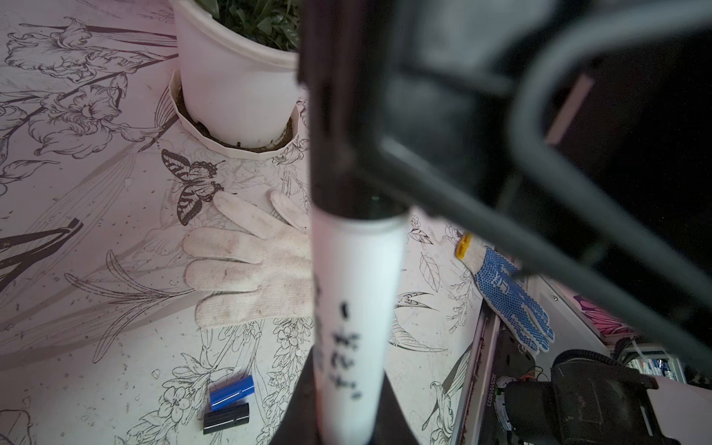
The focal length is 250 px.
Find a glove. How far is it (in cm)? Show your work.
Position in the image: (258, 266)
Endpoints: (243, 200), (252, 320)
Size in pixels = sqrt((252 - 243)**2 + (320 - 200)**2) = 120 px
Physical size ~ 12.5 cm
Depth = focal length * physical size / size in pixels = 250 * 12.5 / 120 = 26.0 cm
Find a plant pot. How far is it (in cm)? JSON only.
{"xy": [241, 91], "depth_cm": 25.5}
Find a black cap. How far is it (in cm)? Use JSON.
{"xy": [233, 416], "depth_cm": 20.4}
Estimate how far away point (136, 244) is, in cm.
23.2
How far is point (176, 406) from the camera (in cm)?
19.9
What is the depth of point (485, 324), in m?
0.394
